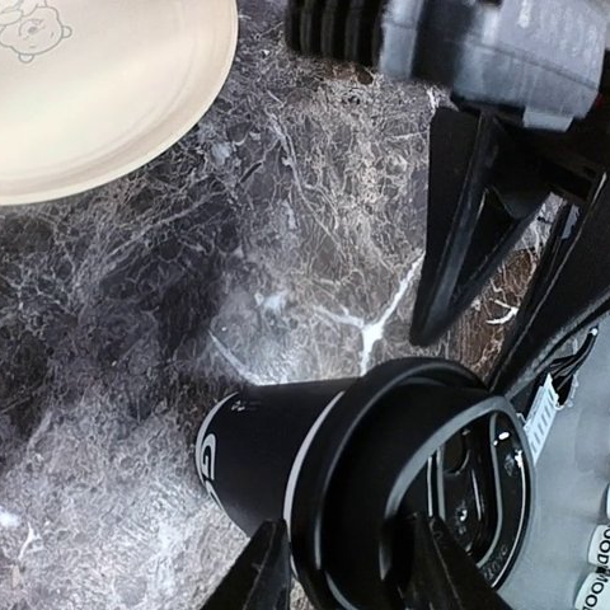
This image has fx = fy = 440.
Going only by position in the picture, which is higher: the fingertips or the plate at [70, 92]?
the plate at [70, 92]
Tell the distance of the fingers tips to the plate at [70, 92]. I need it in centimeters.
19.9
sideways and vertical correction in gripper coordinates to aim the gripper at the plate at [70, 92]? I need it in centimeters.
12.1 to the left / 11.2 up
